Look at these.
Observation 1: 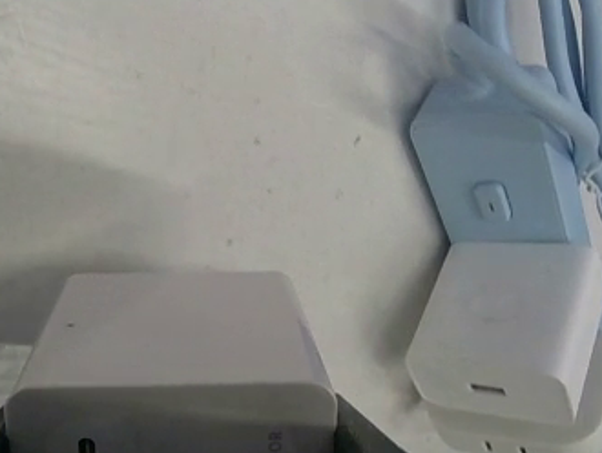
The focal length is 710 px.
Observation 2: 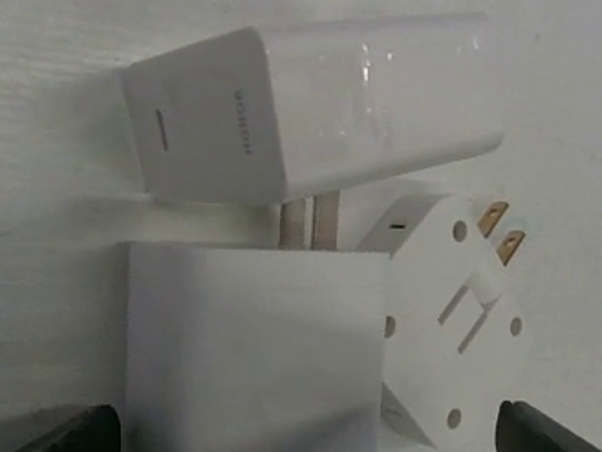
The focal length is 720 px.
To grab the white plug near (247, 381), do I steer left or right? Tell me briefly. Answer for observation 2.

My answer: left.

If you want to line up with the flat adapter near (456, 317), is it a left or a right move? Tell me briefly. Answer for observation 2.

Right!

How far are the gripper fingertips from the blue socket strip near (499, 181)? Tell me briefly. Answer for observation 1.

15.0 cm in a straight line.

